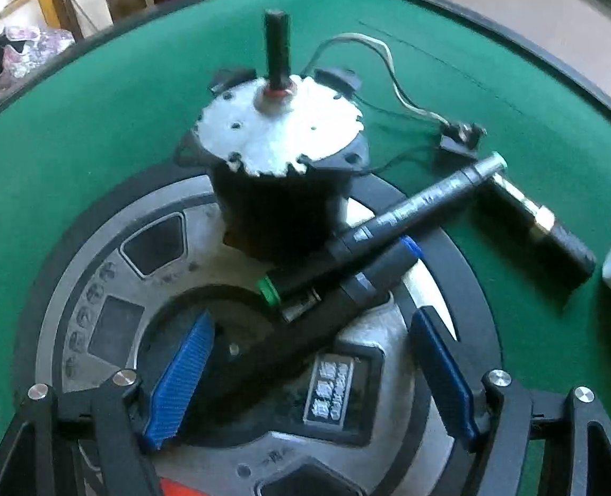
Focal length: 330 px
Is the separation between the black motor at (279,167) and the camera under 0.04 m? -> no
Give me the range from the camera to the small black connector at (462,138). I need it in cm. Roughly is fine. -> 16 cm
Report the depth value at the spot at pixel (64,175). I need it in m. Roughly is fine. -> 0.18 m
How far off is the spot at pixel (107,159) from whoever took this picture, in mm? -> 183 mm
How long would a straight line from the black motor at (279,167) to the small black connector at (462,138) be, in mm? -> 124 mm
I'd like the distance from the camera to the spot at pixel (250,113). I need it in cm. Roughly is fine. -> 11 cm
